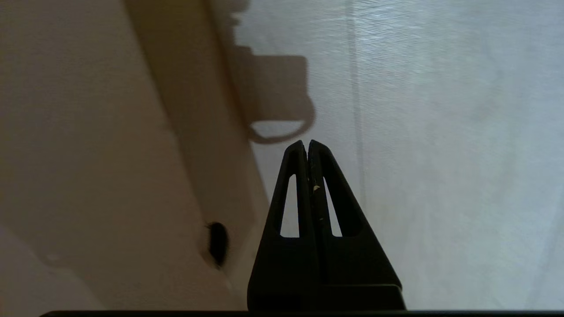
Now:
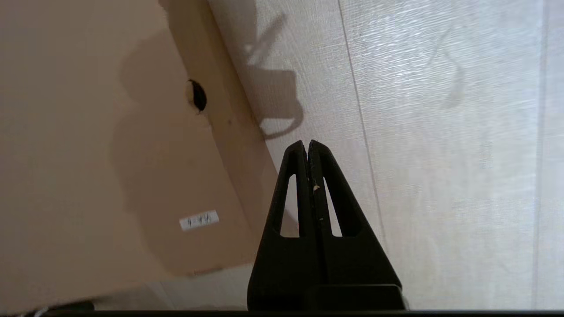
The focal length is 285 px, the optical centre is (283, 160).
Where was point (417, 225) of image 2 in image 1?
[407, 252]
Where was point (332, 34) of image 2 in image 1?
[331, 2]
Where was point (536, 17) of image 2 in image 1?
out of view
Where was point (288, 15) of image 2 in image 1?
out of view
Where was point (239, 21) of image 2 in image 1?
out of view
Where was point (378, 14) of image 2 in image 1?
out of view
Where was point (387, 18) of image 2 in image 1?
out of view
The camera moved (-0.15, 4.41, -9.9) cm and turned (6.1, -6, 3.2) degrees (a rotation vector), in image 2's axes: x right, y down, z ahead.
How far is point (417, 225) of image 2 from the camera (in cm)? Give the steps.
In image 1: (407, 252)
Lens distortion: small
With the camera's turn undone = (407, 252) rotated by (-6.1, 6, -3.2) degrees = (457, 284)
Parallax in y = 284 - 225 = 59 px
Pixels from centre = 284 - 160 = 124 px
Depth = (focal length * move down - pixels from centre * move ahead) / parallax = (285 * 4.41 - 124 * (-9.9)) / 59 = (1256.85 - (-1227.6)) / 59 = 2484.45 / 59 = 42.1 cm
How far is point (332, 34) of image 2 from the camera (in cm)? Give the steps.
In image 1: (331, 2)
Lens distortion: small
With the camera's turn undone = (331, 2) rotated by (-6.1, 6, -3.2) degrees = (351, 34)
Parallax in x = 351 - 332 = 19 px
Pixels from centre = 351 - 283 = 68 px
Depth = (focal length * move right - pixels from centre * move ahead) / parallax = (285 * (-0.15) - 68 * (-9.9)) / 19 = (-42.75 - (-673.2)) / 19 = 630.45 / 19 = 33.2 cm
